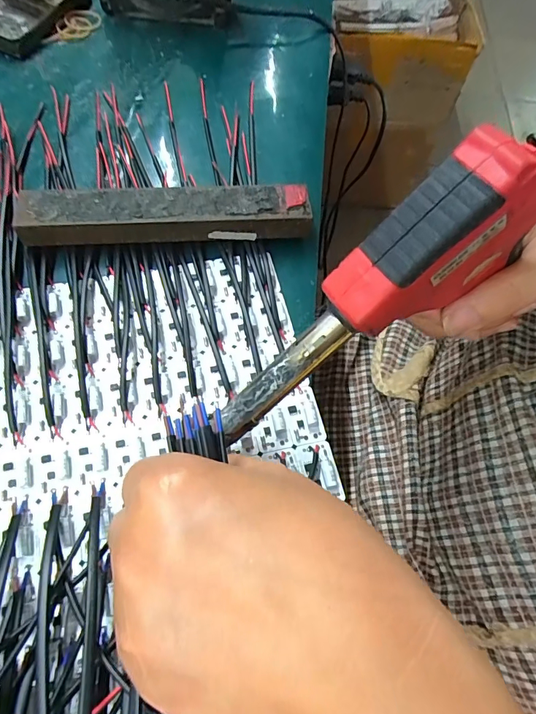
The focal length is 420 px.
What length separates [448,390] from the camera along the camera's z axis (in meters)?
0.308

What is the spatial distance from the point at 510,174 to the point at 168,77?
345 mm

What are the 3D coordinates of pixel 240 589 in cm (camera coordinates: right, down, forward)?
(-0.8, 6.5, 11.1)

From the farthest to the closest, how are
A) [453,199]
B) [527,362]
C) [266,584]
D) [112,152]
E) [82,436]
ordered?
[112,152], [527,362], [82,436], [453,199], [266,584]

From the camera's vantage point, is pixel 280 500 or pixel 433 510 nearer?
pixel 280 500

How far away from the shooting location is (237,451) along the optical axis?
0.228m

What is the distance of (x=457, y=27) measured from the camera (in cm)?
104.8

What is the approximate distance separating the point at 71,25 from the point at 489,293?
0.450 metres

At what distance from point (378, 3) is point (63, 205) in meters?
1.110

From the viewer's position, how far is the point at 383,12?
3.382 feet

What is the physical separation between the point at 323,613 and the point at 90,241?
0.862ft

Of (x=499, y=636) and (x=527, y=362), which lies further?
(x=527, y=362)

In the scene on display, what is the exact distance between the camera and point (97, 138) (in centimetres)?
33.5

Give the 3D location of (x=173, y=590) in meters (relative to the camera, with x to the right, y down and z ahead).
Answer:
(-0.027, 0.067, 0.113)

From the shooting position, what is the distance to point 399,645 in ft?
0.334

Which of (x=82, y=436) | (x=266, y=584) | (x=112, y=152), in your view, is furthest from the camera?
(x=112, y=152)

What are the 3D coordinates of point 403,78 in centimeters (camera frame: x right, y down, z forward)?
(30.2, -62.2, 100.9)

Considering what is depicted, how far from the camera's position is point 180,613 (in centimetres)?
11.1

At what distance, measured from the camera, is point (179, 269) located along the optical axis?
0.928 feet

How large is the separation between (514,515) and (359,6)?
1.197 m

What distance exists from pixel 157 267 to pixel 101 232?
0.041m

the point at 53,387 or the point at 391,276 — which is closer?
the point at 391,276

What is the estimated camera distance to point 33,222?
0.266 meters
